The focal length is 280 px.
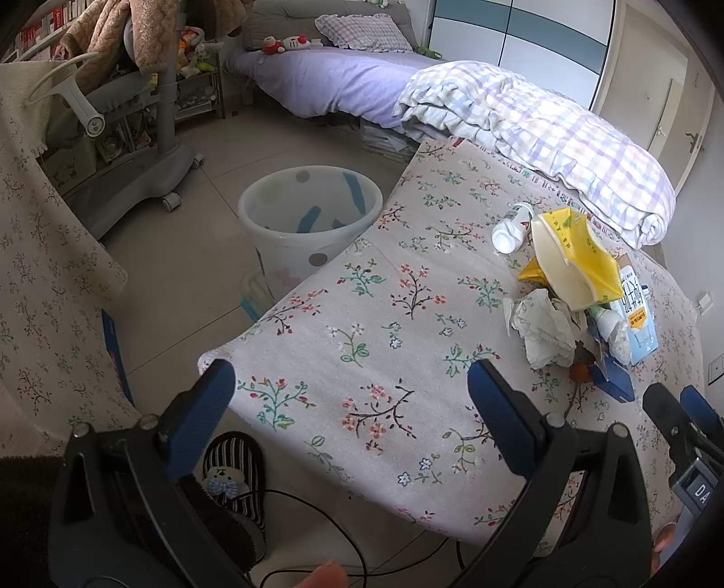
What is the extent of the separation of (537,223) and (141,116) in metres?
1.74

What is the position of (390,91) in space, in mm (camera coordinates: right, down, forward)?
(114, -564, 664)

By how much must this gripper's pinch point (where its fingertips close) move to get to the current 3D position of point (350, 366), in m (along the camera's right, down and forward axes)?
(0.000, 0.025, 0.068)

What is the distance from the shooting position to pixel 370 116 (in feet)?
2.50

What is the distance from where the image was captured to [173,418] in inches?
2.45

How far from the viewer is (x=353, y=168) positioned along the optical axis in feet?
3.19

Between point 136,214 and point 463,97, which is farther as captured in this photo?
point 136,214

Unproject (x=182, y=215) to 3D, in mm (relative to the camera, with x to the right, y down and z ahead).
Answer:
(-539, -221, 754)

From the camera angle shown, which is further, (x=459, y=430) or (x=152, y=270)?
(x=152, y=270)

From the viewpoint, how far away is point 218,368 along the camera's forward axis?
0.09 m

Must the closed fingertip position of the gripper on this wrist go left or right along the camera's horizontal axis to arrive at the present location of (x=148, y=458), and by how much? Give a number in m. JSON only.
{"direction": "left", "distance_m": 0.051}

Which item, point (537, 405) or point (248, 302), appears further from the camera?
point (248, 302)

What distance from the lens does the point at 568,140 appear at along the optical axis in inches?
14.21

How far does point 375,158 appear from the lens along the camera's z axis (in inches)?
41.19

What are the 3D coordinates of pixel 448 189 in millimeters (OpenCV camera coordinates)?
(138, -135, 362)

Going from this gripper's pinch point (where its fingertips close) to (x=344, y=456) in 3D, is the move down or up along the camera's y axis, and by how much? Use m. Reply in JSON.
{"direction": "down", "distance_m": 0.077}

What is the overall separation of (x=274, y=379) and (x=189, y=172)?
107.6 cm

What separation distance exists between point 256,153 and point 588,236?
115.5 centimetres

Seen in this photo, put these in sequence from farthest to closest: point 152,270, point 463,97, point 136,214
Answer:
1. point 136,214
2. point 152,270
3. point 463,97

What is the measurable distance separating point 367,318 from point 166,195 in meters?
0.87

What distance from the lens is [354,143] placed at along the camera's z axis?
111.7 centimetres

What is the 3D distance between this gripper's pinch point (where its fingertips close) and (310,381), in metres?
0.07

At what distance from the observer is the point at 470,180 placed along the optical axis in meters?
0.39

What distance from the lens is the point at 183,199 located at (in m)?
0.81

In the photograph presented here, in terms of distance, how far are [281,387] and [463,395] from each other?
13.6 centimetres

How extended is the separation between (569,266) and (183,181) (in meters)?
1.15

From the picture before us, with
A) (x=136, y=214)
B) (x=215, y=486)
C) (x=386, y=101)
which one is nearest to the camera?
(x=215, y=486)
